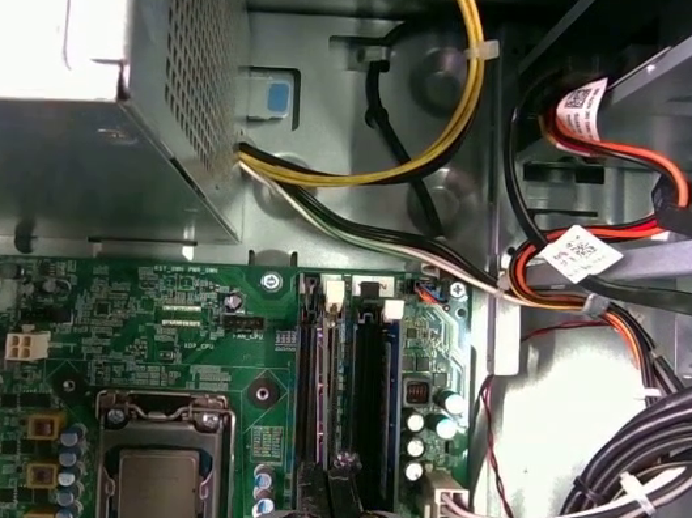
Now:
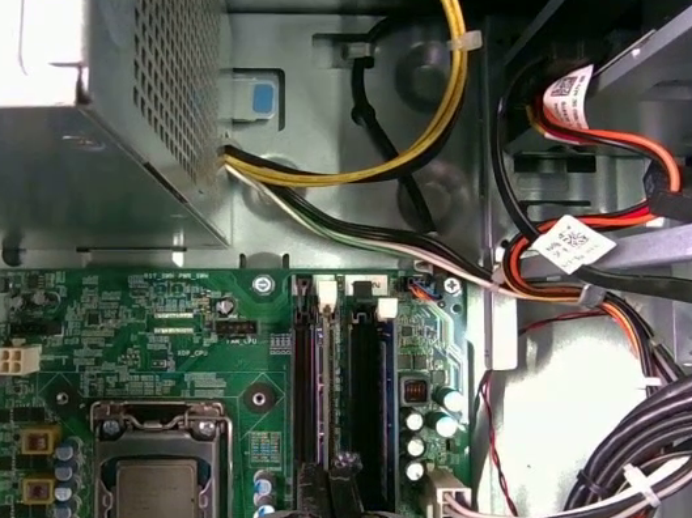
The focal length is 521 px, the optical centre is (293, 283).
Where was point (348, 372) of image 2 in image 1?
[352, 371]
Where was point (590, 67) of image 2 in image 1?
[604, 80]
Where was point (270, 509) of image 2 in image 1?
[269, 504]
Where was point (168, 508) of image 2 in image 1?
[169, 497]
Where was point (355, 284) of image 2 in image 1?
[362, 285]
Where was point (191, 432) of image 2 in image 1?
[195, 424]
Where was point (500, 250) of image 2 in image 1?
[506, 257]
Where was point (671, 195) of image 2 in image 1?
[679, 210]
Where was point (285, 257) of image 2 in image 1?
[294, 255]
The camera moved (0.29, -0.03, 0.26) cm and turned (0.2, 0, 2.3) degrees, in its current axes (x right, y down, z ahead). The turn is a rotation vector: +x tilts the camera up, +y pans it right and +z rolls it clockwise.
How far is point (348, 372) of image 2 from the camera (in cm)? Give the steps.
Match in image 1: (352, 371)
Lens distortion: small
Corrected for the turn = (352, 371) rotated by (-0.2, 0, -2.3) degrees = (356, 370)
Shift in x = 356 - 348 = 8 px, too small to triangulate
Estimated depth: about 19.2 cm
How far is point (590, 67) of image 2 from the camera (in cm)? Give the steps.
Match in image 1: (604, 80)
Lens distortion: small
Corrected for the turn = (604, 80) rotated by (-0.2, 0, -2.3) degrees = (595, 70)
Shift in x = 595 - 590 = 5 px, too small to triangulate
Estimated depth: about 14.2 cm
